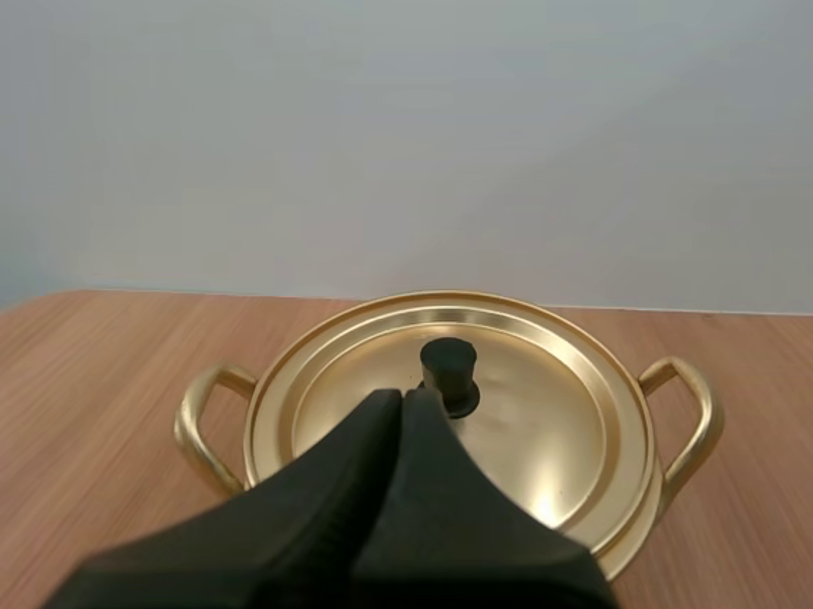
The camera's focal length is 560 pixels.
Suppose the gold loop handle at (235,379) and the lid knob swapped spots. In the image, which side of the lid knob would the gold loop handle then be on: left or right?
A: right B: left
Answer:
A
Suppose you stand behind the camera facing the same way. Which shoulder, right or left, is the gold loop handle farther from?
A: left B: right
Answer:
B
